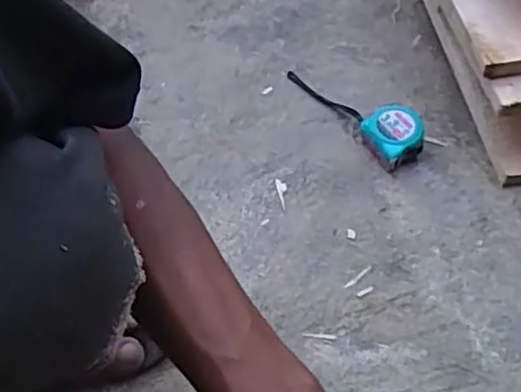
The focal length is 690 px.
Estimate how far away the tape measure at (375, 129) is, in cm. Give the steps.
Edge pixels: (288, 71), (394, 170)
Actual size ~ 15.9 cm
Apparent size = sqrt((394 - 288)**2 + (170 - 71)**2) = 145 px
Distance from the camera = focal length * actual size / apparent size = 690 * 15.9 / 145 = 75.7 cm
